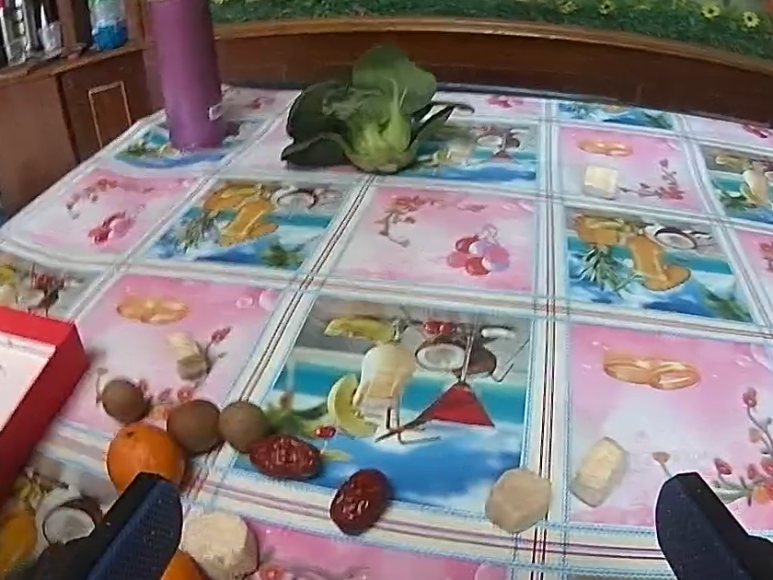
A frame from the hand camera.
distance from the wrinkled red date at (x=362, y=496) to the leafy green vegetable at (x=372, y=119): 12.6 inches.
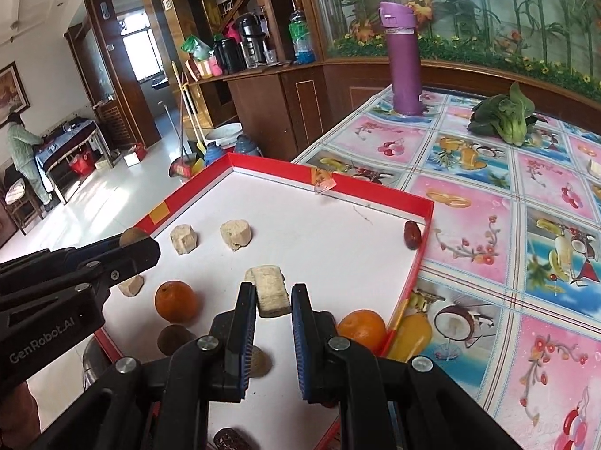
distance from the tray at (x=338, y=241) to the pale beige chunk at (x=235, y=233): 3.7 inches.
